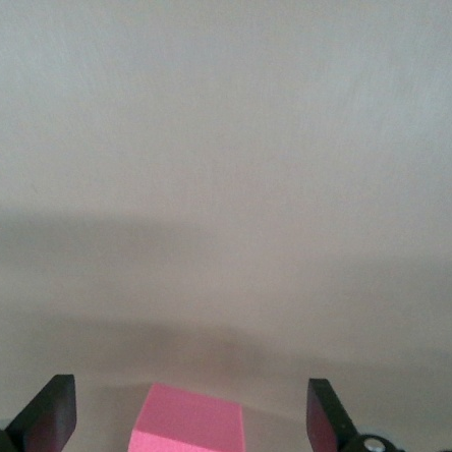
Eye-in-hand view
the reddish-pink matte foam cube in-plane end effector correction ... left 0.4 cm, down 3.8 cm
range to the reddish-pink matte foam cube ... 19.8 cm
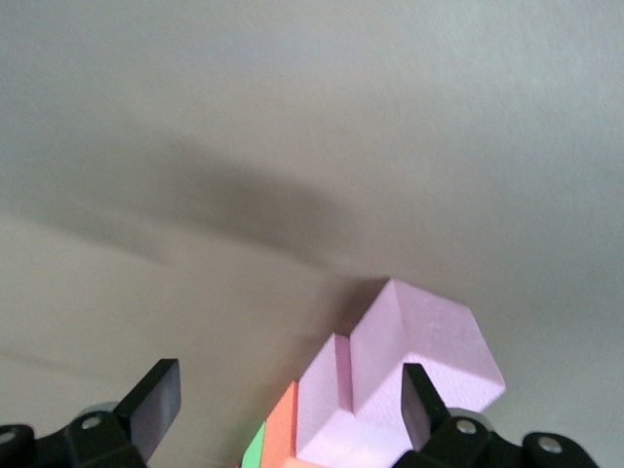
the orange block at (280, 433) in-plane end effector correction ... left 1.5 cm, down 8.6 cm
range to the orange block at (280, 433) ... 26.8 cm
